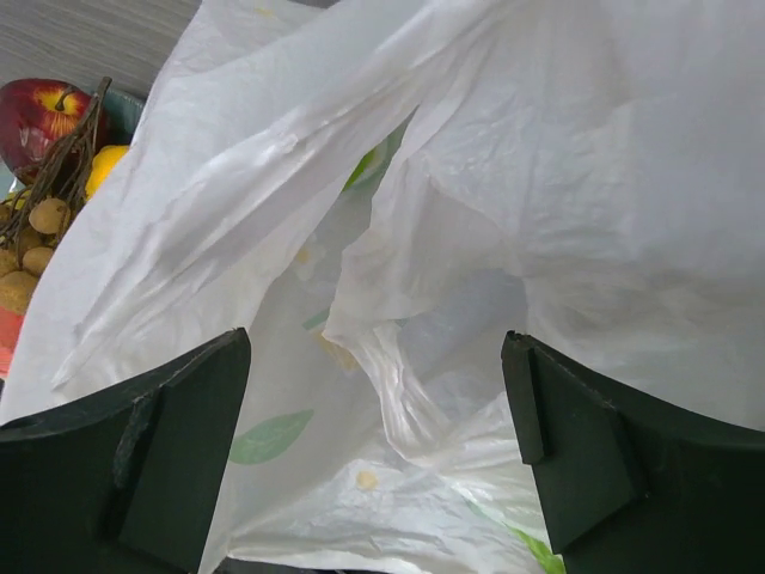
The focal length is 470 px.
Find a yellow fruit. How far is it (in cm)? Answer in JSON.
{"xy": [104, 158], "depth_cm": 32.3}
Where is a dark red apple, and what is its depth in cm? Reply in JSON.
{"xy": [41, 110], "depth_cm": 32.1}
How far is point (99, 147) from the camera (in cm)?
33.7
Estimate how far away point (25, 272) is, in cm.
30.1
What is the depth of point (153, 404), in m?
0.089
